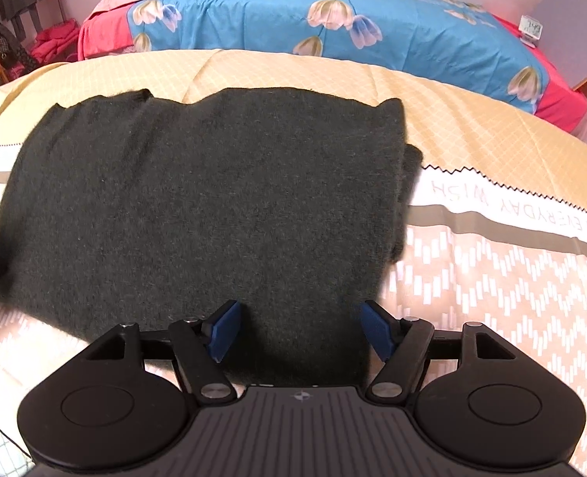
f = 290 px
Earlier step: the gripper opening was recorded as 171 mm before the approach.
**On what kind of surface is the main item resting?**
It is resting on a light-coloured, patterned fabric covering that appears to be spread over a bed.

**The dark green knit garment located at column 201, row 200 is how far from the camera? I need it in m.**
0.21

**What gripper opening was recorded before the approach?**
The recorded gripper opening was 171 mm.

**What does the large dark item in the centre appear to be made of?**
Soft knitted or woolly fabric

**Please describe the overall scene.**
A dark fabric item lies spread out on a peach, white and brown patterned cover. Behind it is a blue floral textile with pink edges, with a small white object near the upper right. A black gripper with two blue-tipped fingers reaches in from the bottom of the view.

